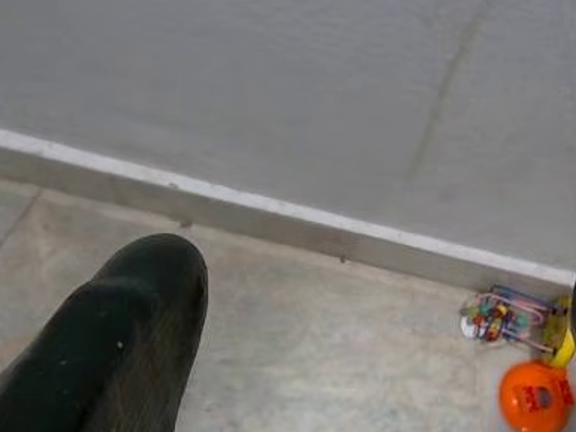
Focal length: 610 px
Checking: how far is the spot at (349, 3) from my camera right now in mm?

approximately 417 millimeters

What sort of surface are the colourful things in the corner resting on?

They are resting on a pale, stone-like tiled floor.

Compared with the floor @ (313, 401), is the spot at (160, 356) closer to the camera? Yes or no?

yes

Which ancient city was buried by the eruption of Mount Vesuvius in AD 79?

Pompeii

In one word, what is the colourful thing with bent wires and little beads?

Toy

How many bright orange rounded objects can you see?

There is one bright orange rounded object.

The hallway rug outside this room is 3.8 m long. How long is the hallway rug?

The hallway rug is 3.8 m long.

How far apart are the spot at (546, 163) and the floor @ (313, 401) in real space, point to point in mm?

approximately 379 millimeters

How far into the scene is the spot at (546, 163), counting from the camera in mm?

approximately 515 millimeters

